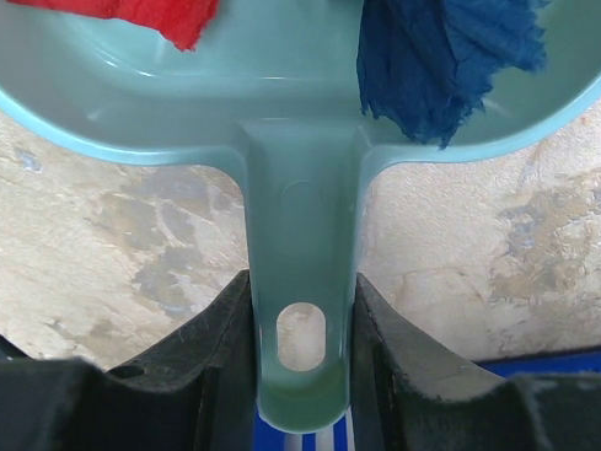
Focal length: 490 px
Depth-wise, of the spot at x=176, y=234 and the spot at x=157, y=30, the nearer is the spot at x=157, y=30.
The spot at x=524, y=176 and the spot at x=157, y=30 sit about 0.13 m from each other.
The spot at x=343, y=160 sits 0.11 m from the camera.
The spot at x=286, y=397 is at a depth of 0.13 m.
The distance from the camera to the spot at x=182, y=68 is 0.12 m.
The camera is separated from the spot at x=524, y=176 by 0.17 m.
